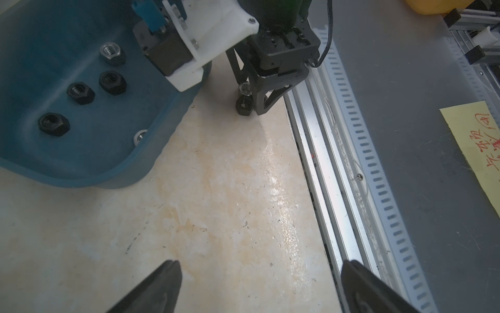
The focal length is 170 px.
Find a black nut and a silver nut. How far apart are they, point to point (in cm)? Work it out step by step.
Black nut: at (112, 80), depth ~ 22.1 cm
Silver nut: at (112, 51), depth ~ 23.3 cm
Difference in the image plane ~ 4.3 cm
Depth difference = 23.3 - 22.1 = 1.2 cm
Distance = sqrt(difference in the image plane**2 + depth difference**2) = sqrt(4.3**2 + 1.2**2) = 4.5 cm
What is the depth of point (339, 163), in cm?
26.6
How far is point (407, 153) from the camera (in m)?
0.300
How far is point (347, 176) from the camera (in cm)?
26.1
